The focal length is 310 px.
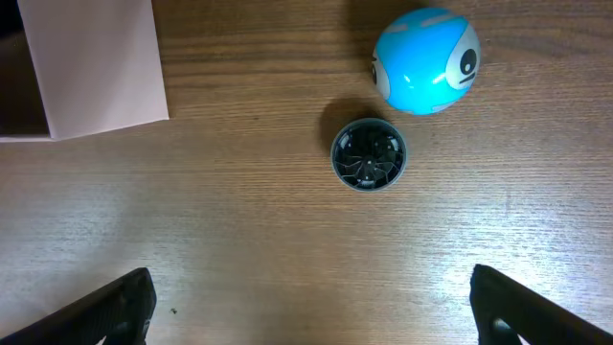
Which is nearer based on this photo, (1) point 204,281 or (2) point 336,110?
(2) point 336,110

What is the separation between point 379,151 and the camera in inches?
8.28

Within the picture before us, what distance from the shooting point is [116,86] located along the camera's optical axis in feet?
0.631

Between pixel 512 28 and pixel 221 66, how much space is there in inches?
8.02

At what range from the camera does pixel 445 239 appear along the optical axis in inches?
9.81

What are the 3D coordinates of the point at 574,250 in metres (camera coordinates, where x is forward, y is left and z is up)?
(0.237, -0.208, -0.061)

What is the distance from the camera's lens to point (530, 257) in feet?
0.799

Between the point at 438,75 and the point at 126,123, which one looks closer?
the point at 438,75

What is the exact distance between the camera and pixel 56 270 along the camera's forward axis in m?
0.318

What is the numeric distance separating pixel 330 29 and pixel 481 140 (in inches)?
5.31

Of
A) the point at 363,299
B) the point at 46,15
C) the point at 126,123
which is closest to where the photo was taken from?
the point at 46,15

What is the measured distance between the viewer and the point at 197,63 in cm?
23.8

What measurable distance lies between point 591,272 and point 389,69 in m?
0.232

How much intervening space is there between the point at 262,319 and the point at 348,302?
8.5 centimetres

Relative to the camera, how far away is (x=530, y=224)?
23.7cm

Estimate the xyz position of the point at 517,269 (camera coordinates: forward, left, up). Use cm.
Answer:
(24.8, -17.2, -7.9)

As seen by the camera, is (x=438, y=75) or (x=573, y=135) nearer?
(x=438, y=75)

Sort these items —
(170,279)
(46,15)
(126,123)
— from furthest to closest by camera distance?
(170,279), (126,123), (46,15)

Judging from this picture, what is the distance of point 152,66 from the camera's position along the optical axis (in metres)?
0.230

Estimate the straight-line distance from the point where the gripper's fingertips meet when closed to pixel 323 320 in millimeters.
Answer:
219

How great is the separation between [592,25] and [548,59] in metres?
0.029

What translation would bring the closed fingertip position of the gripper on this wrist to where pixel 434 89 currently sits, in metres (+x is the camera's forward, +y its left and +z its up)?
(0.074, -0.072, 0.079)

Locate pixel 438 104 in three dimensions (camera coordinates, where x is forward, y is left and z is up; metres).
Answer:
(0.177, -0.077, 0.038)

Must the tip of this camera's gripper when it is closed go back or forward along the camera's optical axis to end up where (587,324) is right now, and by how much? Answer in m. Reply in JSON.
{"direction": "back", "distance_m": 0.034}

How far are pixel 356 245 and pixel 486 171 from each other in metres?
0.115

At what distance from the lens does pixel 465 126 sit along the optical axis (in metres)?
0.224

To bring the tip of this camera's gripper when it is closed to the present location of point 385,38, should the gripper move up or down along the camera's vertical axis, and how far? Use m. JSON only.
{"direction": "up", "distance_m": 0.111}
